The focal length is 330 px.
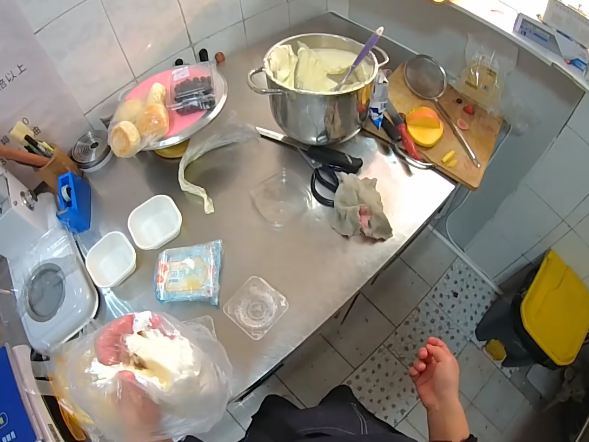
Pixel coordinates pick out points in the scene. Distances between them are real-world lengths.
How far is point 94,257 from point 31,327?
0.229 meters

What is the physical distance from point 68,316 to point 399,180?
81.0 centimetres

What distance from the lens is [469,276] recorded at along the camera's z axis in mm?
1394

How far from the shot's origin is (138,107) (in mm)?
621

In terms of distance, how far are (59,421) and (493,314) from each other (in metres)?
1.583

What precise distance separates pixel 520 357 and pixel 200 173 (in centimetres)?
132.5

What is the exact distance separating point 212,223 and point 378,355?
0.921m

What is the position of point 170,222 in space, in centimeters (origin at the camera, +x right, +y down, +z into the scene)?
(-26.2, 0.1, 67.3)

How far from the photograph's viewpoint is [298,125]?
71.0 centimetres

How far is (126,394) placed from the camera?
22.9 centimetres

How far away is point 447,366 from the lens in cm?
42.0

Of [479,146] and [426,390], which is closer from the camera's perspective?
[426,390]

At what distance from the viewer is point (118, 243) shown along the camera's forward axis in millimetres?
650

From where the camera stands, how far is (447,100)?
0.834 meters

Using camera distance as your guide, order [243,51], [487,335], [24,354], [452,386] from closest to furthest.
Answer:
1. [452,386]
2. [24,354]
3. [243,51]
4. [487,335]

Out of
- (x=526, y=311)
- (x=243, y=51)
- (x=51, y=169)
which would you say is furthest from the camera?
(x=243, y=51)

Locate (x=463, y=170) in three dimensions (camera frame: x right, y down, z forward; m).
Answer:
(0.410, -0.122, 0.724)

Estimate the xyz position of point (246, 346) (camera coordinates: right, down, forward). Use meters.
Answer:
(-0.091, 0.242, 0.608)

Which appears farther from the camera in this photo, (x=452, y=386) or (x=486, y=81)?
(x=486, y=81)

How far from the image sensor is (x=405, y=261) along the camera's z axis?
1.414 meters

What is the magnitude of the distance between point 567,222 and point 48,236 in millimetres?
1531

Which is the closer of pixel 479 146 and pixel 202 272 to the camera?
pixel 202 272

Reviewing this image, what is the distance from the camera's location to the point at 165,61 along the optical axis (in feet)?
2.769
